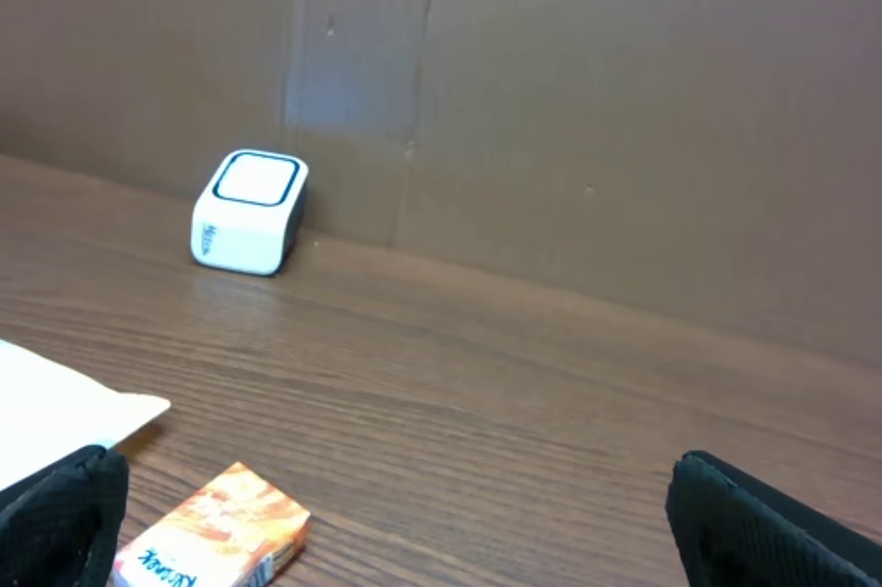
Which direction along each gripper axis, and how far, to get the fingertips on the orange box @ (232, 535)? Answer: 77 mm left, then 147 mm down, then 112 mm forward
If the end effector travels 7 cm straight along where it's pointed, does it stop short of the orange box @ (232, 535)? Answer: Yes
